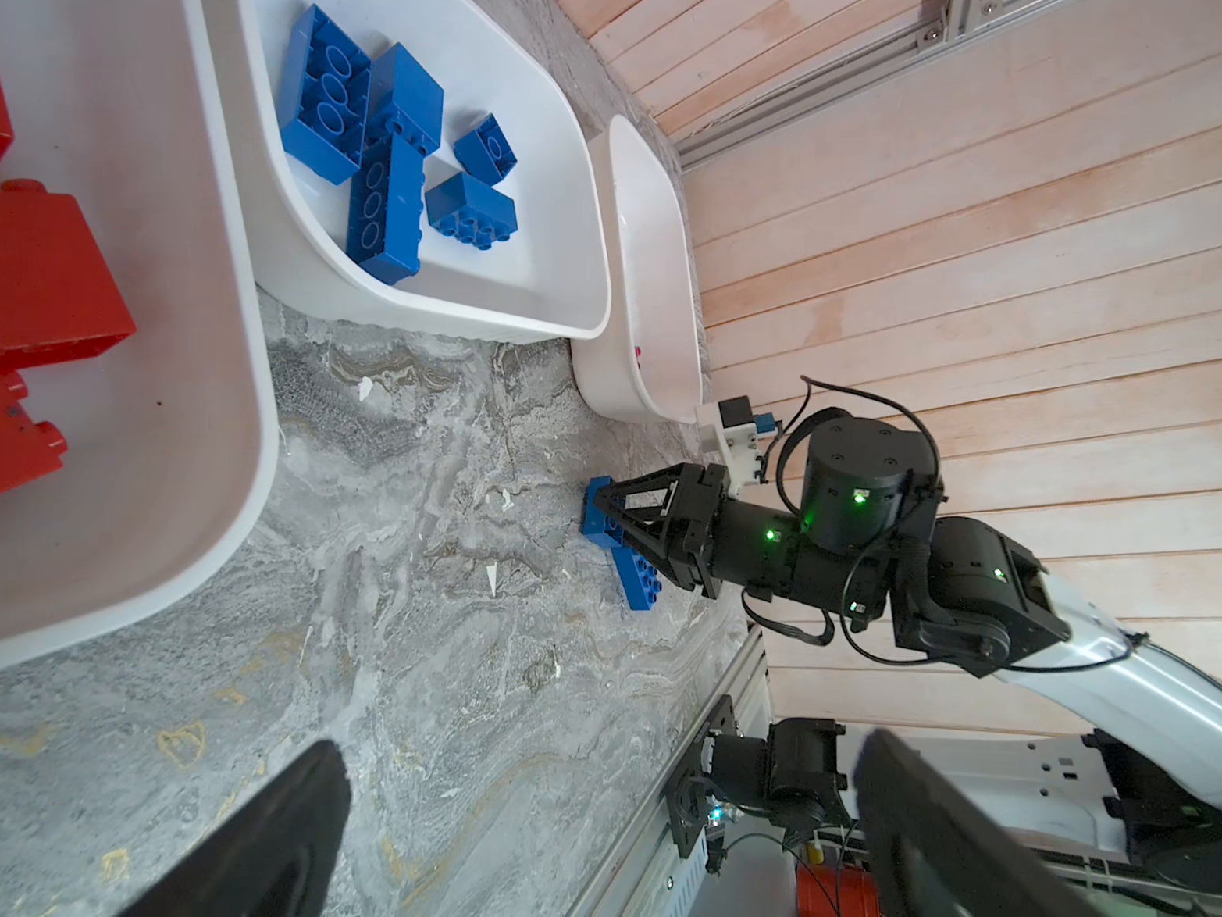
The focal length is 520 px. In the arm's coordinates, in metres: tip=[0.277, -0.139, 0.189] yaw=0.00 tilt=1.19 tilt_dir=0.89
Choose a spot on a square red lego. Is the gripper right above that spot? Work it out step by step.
Square red lego: pixel (8, 270)
Going straight down, the gripper lands at: (161, 721)
Gap right in the image ≈ -0.074 m
Gap up in the image ≈ 0.110 m
Image right, in the arm's axes = (cos(yaw), sin(yaw)) = (cos(0.00), sin(0.00)) = (1.000, 0.000)
Image up, in the arm's axes = (-sin(yaw), cos(yaw)) = (0.000, 1.000)
Move = gap right × image right + gap up × image up = -0.074 × (1.000, 0.000) + 0.110 × (0.000, 1.000) = (-0.074, 0.110) m
New position = tip + move = (0.277, -0.139) + (-0.074, 0.110) = (0.203, -0.029) m
Distance to move = √((-0.074)² + 0.110²) = 0.133 m
Lined up (within 0.02 m)? 0.133 ≥ 0.02, so no
